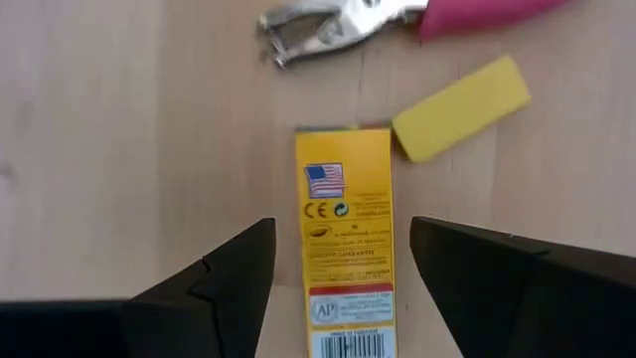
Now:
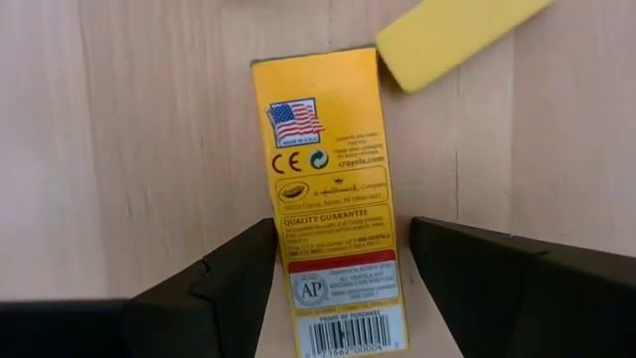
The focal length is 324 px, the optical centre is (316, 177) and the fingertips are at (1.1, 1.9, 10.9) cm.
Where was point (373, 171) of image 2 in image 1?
[381, 221]
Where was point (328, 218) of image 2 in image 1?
[344, 255]
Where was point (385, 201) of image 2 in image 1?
[388, 244]
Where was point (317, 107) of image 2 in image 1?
[343, 170]
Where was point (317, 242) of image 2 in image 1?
[334, 272]
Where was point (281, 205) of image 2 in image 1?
[308, 242]
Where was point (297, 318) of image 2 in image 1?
[312, 332]
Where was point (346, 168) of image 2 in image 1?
[361, 217]
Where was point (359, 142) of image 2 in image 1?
[372, 198]
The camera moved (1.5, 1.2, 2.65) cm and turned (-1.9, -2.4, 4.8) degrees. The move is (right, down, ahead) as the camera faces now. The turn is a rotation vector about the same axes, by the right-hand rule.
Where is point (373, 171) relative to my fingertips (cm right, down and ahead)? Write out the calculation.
Same point in image 1: (381, 221)
Lens distortion: small
With the camera's turn undone = (381, 221) rotated by (1.9, 2.4, -4.8) degrees = (398, 204)
Parallax in y = 204 − 171 = 33 px
Pixels from centre = 204 − 177 = 27 px
Depth = (focal length × move down − pixels from centre × move ahead) ÷ parallax = (324 × 1.2 − 27 × 2.65) ÷ 33 = (388.8 − 71.55) ÷ 33 = 317.25 ÷ 33 = 9.6 cm
Right of the camera = (x − centre x) × depth ÷ focal length = (373 − 316) × 9.6 ÷ 324 = 1.7 cm
Down from the camera = (y − centre y) × depth ÷ focal length = (171 − 177) × 9.6 ÷ 324 = -0.2 cm
From the fingertips = (right, down, depth) − fingertips = (1.7, -0.2, 9.6) − (1.1, 1.9, 10.9) = (0.6, -2.1, -1.3) cm
Between the fingers? no
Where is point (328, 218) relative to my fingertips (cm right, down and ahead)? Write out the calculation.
Same point in image 1: (344, 255)
Lens distortion: small
With the camera's turn undone = (344, 255) rotated by (1.9, 2.4, -4.8) degrees = (363, 241)
Parallax in x = 363 − 328 = 35 px
Pixels from centre = 363 − 316 = 47 px
Depth = (focal length × move right − pixels from centre × move ahead) ÷ parallax = (324 × 1.5 − 47 × 2.65) ÷ 35 = (486 − 124.55) ÷ 35 = 361.45 ÷ 35 = 10.3 cm
Right of the camera = (x − centre x) × depth ÷ focal length = (328 − 316) × 10.3 ÷ 324 = 0.4 cm
Down from the camera = (y − centre y) × depth ÷ focal length = (218 − 177) × 10.3 ÷ 324 = 1.3 cm
From the fingertips = (right, down, depth) − fingertips = (0.4, 1.3, 10.3) − (1.1, 1.9, 10.9) = (-0.7, -0.6, -0.6) cm
Between the fingers? yes
